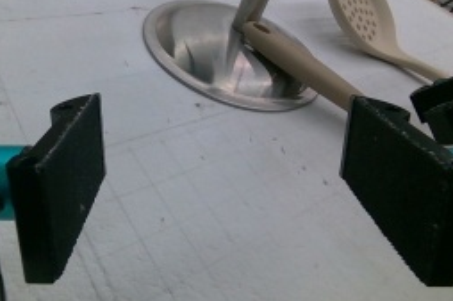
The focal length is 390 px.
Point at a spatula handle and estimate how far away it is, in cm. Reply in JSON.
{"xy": [291, 56], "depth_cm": 28.0}
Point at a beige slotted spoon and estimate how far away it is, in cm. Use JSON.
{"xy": [359, 4], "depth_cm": 39.1}
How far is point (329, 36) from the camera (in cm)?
38.4
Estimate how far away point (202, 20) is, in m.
0.327
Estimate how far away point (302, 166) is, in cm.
23.3
